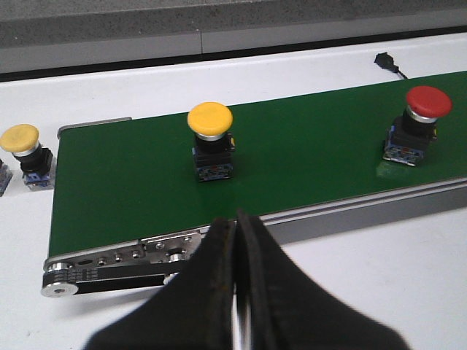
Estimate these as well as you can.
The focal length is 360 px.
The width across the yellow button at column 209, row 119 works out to 37 mm.
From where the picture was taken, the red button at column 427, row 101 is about 321 mm away.
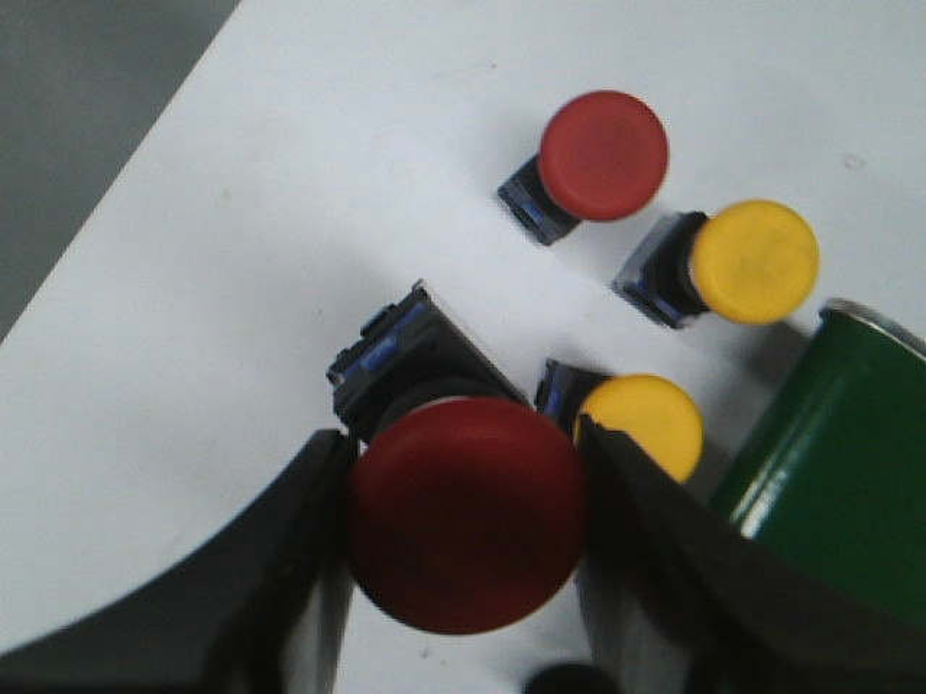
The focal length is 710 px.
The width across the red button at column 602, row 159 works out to 38 mm.
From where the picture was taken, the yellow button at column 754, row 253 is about 211 mm away.
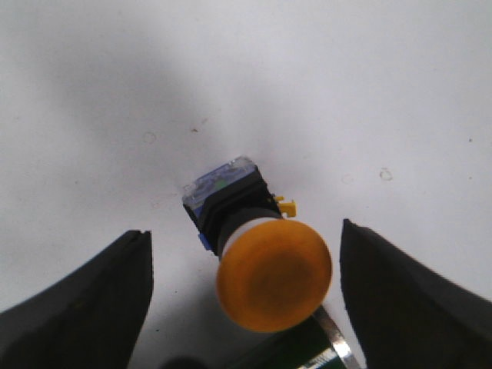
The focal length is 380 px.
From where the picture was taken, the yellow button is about 116 mm away.
